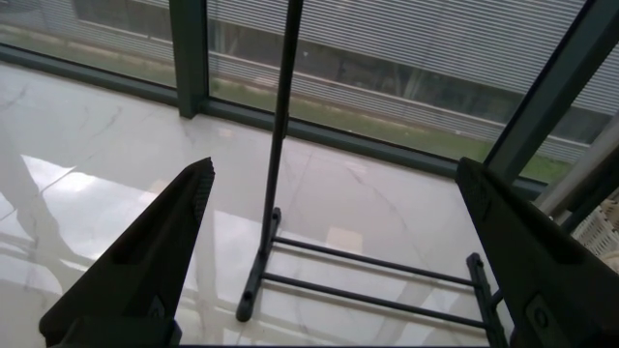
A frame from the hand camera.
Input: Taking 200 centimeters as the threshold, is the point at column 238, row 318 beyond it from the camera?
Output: No.
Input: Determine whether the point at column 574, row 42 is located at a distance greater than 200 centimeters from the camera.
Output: No.
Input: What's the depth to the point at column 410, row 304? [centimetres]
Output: Roughly 93.7 centimeters.
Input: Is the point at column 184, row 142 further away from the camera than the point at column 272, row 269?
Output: Yes.
